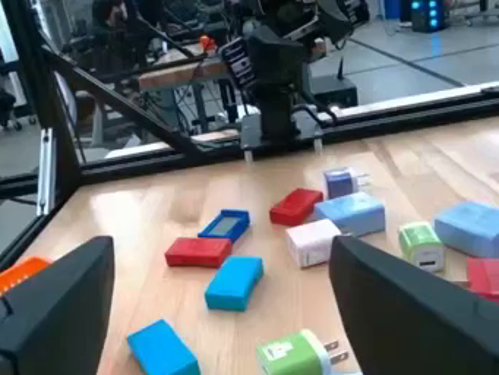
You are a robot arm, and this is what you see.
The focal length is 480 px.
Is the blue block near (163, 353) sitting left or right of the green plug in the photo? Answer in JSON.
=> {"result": "left"}
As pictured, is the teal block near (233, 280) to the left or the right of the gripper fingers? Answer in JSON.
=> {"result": "right"}
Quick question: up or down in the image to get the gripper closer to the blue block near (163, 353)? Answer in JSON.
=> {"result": "down"}
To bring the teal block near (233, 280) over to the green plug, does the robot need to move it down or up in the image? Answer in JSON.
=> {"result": "down"}
